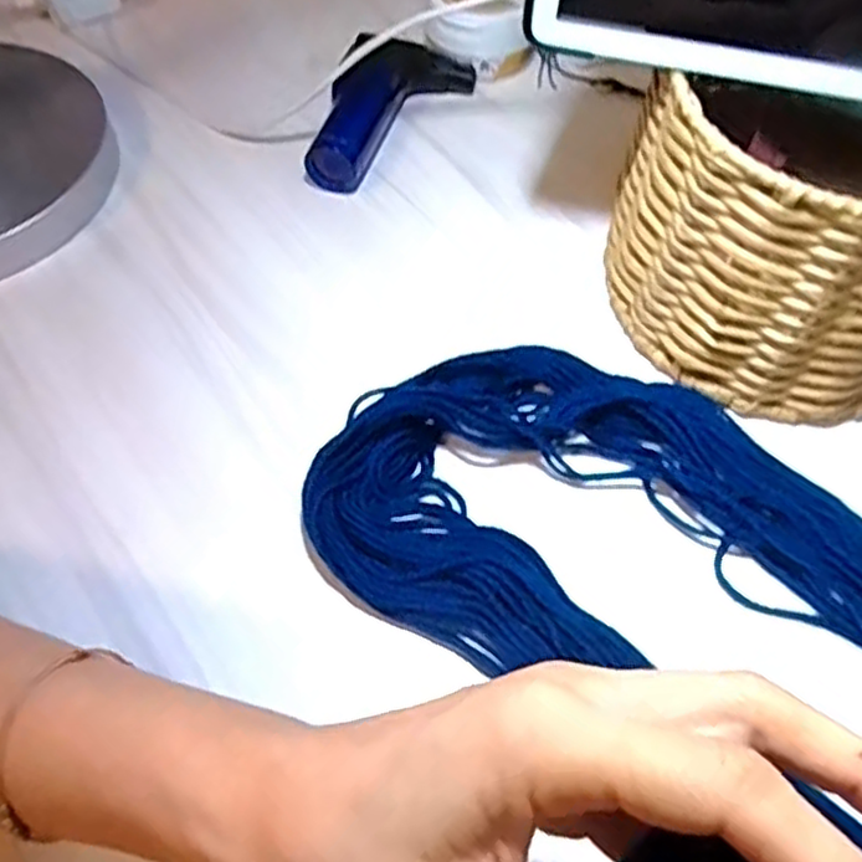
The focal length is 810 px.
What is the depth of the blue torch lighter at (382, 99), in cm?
43.4
